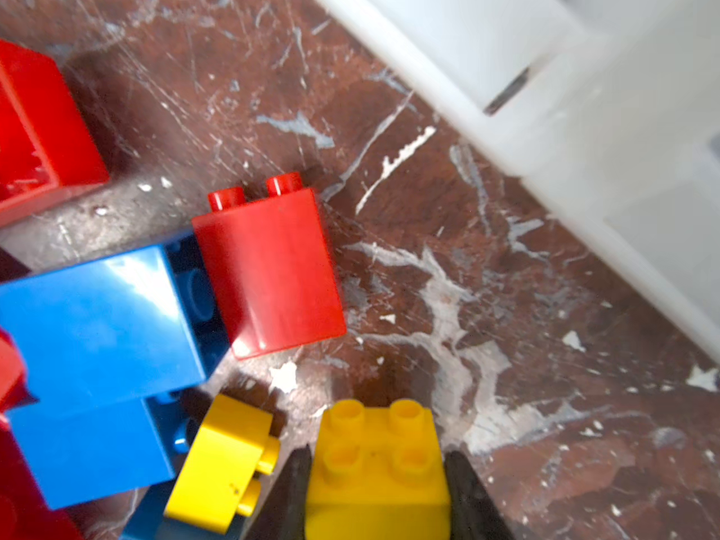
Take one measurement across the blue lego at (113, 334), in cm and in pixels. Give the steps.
Physical size ≈ 3.2 cm
Edges: (94, 261), (131, 400)
Size in the image = √((131 - 94)² + (400 - 261)²) = 144 px
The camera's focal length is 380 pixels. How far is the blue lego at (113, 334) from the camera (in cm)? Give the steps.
Depth = focal length × physical size / size in the image = 380 × 3.2 / 144 = 8.4 cm
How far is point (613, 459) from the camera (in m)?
0.14
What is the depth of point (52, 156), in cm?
8.7
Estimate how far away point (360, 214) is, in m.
0.11
